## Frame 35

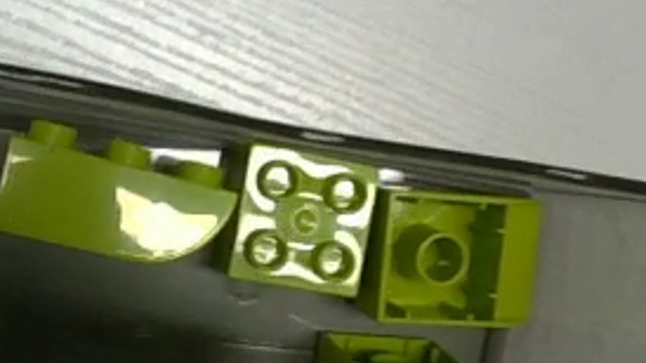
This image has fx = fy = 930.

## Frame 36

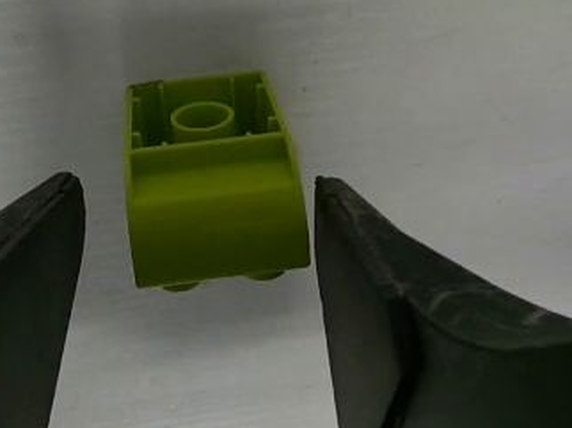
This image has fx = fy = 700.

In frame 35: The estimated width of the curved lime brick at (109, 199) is 24 mm.
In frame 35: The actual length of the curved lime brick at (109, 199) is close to 45 mm.
